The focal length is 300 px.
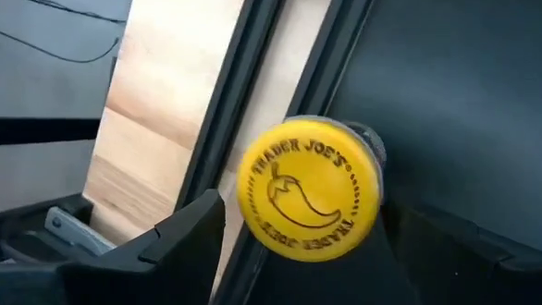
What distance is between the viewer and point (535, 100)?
164mm

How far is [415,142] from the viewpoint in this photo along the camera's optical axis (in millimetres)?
186

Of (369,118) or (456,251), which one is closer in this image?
(456,251)

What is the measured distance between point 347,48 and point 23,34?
5.841 feet

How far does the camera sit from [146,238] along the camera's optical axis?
68 mm

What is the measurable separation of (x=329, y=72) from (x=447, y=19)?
0.074 m

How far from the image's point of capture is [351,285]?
20.9 cm

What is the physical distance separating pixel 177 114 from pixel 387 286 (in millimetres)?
199

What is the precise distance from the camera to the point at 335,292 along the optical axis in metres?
0.214

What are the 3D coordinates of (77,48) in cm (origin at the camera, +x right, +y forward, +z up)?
(-84.3, 130.5, 45.3)

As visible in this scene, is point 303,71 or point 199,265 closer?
point 199,265

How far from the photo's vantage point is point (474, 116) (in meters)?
0.175

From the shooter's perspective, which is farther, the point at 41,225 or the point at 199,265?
the point at 41,225

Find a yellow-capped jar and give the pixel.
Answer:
[310,201]

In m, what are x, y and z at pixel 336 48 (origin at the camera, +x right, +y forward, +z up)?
(0.042, 0.193, 0.067)

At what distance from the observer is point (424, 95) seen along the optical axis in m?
0.182

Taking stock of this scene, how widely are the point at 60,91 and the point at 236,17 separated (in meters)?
1.494

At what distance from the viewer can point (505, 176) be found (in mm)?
172
